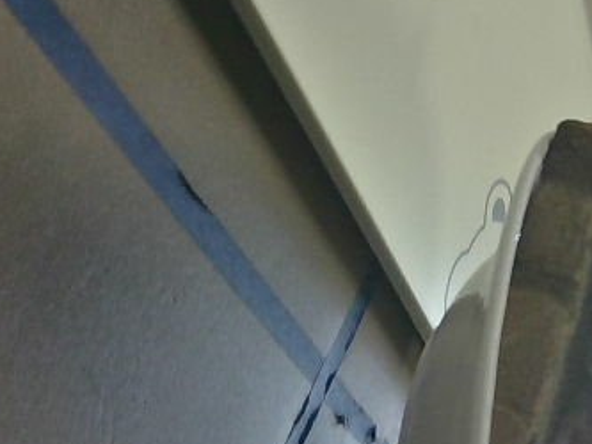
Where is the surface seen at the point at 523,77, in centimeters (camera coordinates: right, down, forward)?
(11.7, -7.5, 41.5)

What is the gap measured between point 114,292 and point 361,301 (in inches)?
4.65

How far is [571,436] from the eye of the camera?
5.52 inches

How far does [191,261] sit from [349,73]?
0.09 meters

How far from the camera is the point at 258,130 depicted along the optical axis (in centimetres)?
25.2

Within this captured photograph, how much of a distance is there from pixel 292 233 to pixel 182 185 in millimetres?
53

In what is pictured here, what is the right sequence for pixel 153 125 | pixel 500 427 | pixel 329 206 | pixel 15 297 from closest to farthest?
pixel 500 427
pixel 15 297
pixel 153 125
pixel 329 206

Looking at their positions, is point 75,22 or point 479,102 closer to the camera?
point 75,22

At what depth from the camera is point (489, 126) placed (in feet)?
1.26

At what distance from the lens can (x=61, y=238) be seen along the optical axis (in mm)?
199

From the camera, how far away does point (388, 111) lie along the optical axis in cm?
30.9

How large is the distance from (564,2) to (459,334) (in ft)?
1.15

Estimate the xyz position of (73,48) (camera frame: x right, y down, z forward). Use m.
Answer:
(-0.050, -0.040, 0.196)

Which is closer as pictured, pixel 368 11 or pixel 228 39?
pixel 228 39

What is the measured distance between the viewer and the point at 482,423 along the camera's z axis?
13.7 cm

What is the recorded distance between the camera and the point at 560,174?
16.7 cm

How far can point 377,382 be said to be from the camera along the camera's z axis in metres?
0.32

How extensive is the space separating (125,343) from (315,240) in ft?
0.28

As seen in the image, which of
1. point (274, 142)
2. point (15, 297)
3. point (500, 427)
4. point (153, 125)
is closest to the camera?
point (500, 427)

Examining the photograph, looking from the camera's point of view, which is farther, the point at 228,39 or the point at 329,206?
the point at 329,206

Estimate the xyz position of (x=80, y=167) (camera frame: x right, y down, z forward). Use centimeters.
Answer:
(-5.0, -1.3, 20.2)

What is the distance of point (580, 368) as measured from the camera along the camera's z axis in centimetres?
14.7

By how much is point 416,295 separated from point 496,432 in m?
0.18
